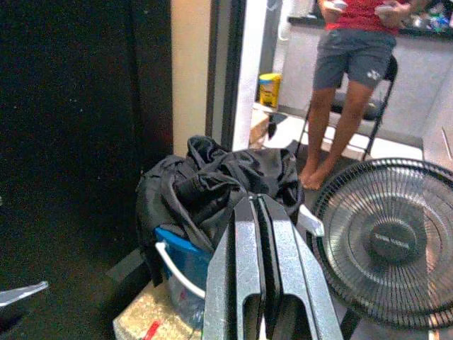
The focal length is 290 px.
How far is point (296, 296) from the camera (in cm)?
6.7
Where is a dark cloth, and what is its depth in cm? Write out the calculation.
Location: (187, 196)
Endpoints: (137, 192), (303, 197)
Apparent span = √((303 - 137)² + (197 - 192)²) = 166 px
Actual span ≈ 31.4 cm
Distance = focal length · actual span / apparent span = 290 · 31.4 / 166 = 54.9 cm
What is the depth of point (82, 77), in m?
0.437
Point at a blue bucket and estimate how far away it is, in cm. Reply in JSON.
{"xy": [185, 299], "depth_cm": 57.4}
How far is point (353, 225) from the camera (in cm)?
59.7
